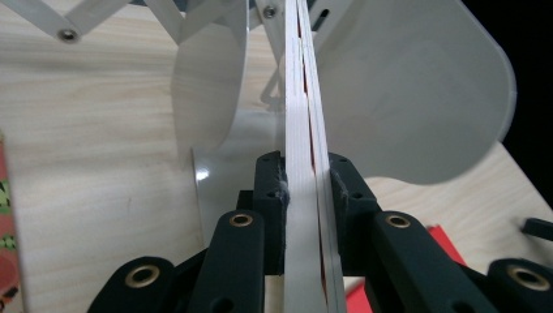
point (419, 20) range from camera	136 mm
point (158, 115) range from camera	231 mm
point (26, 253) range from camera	154 mm
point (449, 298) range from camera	48 mm
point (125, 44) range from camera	253 mm
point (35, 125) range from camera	188 mm
